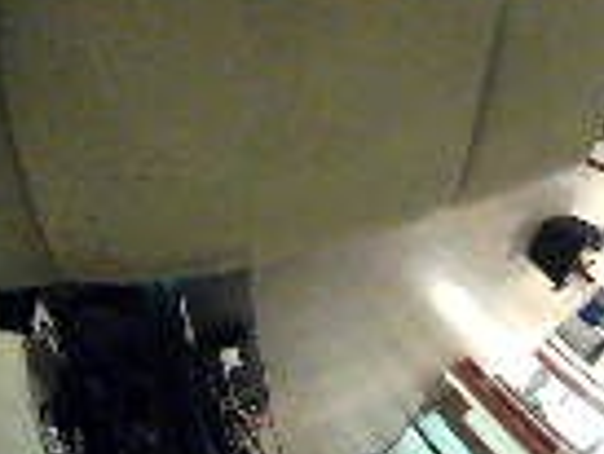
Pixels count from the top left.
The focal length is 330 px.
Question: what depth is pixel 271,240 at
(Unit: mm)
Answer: 420 mm

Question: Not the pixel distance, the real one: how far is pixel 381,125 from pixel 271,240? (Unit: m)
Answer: 0.193 m

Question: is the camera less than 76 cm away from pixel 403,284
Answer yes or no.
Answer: no

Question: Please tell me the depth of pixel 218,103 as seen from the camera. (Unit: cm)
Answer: 28.9 cm

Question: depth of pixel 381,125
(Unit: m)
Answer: 0.365 m

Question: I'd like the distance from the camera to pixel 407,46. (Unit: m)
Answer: 0.308 m

